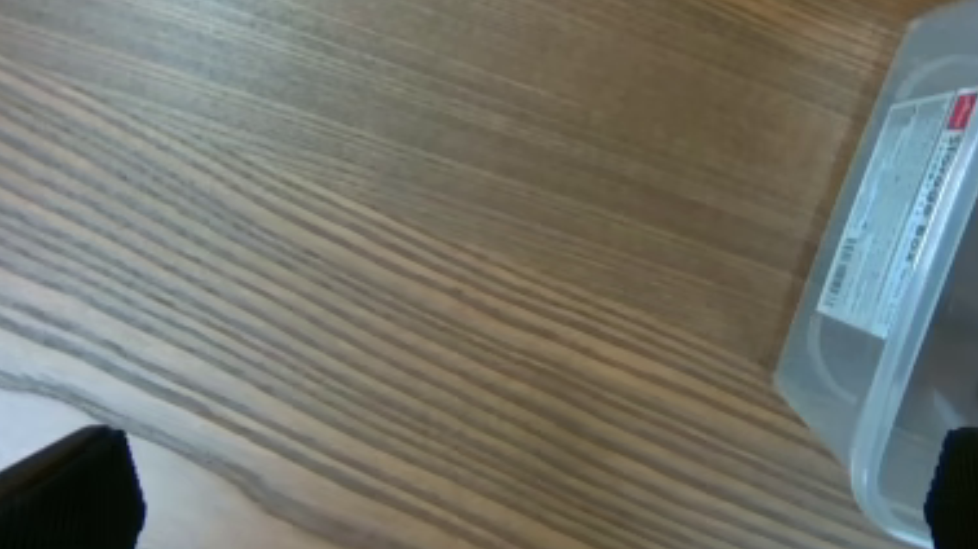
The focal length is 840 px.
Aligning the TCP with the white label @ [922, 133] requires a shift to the right.
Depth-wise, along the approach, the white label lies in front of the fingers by 17.5 cm.
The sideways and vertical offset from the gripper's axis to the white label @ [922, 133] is 12.2 cm to the right and 3.5 cm down.
